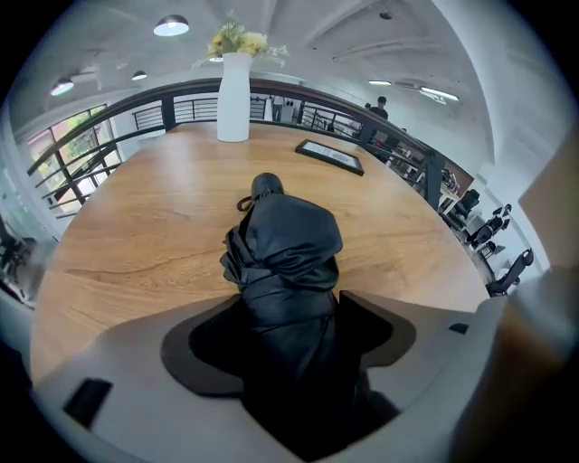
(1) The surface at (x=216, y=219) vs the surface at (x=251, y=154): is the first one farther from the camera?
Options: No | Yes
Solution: No
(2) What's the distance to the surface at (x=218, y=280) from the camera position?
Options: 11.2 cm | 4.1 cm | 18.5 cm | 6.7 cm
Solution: 11.2 cm
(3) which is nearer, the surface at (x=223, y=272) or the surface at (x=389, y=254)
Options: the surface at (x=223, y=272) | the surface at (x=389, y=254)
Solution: the surface at (x=223, y=272)
